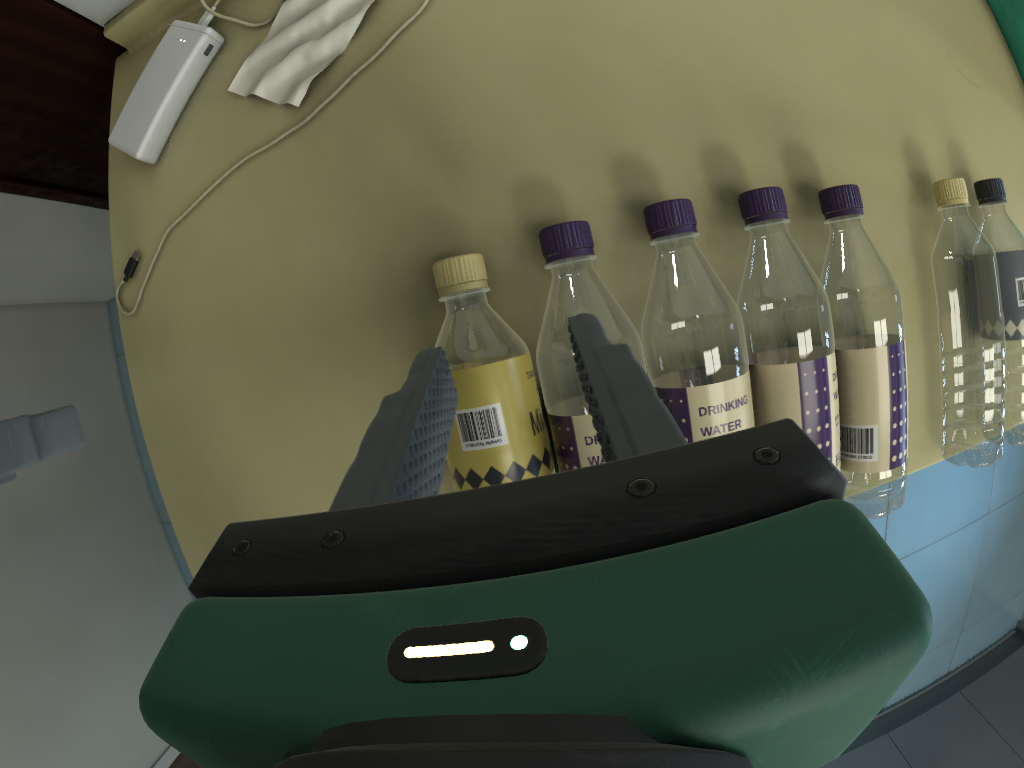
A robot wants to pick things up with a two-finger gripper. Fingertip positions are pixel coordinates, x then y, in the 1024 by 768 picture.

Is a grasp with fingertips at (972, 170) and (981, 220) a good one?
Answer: Yes

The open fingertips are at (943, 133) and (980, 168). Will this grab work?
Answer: No

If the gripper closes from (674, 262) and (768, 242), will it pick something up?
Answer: No

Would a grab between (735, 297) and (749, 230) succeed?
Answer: No

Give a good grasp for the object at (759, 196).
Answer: [[743, 181], [757, 243]]

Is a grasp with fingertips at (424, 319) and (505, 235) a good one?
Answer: Yes

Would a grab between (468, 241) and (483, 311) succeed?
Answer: Yes

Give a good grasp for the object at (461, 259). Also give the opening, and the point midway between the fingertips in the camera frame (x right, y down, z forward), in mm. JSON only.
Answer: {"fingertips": [[461, 245], [469, 312]], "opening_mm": 43, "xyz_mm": [-29, -67, 293]}

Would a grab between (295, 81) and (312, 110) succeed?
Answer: Yes

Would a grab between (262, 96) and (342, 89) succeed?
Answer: No

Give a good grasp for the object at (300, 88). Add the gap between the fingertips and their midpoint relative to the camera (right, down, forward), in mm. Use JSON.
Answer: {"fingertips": [[294, 81], [313, 110]], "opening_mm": 37, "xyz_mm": [-160, -222, 292]}

